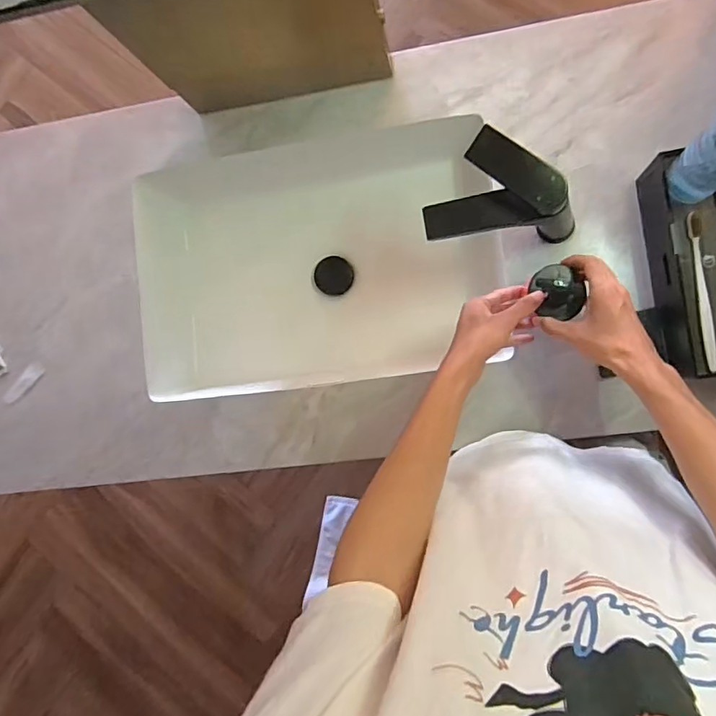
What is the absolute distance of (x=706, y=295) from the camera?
21.92 inches

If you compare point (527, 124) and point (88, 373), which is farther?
point (88, 373)

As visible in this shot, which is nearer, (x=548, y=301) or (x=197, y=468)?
(x=548, y=301)

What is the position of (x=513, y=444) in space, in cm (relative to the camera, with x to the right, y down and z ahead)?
(19.3, 10.5, 62.4)

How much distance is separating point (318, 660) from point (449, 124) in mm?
710

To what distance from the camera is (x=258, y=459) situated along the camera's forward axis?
0.780 meters

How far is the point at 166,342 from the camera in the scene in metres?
0.850

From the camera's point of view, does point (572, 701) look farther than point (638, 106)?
No

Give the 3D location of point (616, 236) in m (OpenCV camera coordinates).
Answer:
(0.346, -0.162, 0.661)

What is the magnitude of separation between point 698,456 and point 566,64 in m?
0.553

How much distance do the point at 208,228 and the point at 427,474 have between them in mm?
573

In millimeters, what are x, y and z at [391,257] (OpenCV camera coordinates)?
(60, -172, 873)

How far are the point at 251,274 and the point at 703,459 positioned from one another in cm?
69.3

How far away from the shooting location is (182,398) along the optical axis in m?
0.826

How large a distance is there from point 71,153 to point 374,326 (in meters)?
0.553

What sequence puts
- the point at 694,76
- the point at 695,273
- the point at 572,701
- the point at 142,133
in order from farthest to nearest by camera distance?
the point at 142,133
the point at 694,76
the point at 695,273
the point at 572,701

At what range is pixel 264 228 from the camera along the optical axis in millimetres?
863

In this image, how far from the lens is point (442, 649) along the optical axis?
0.307 m

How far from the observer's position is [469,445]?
667 mm

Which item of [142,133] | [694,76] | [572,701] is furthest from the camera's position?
[142,133]

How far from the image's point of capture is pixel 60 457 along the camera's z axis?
0.862 metres

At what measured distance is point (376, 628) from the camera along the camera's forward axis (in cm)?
35.7

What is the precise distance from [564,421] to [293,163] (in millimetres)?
568
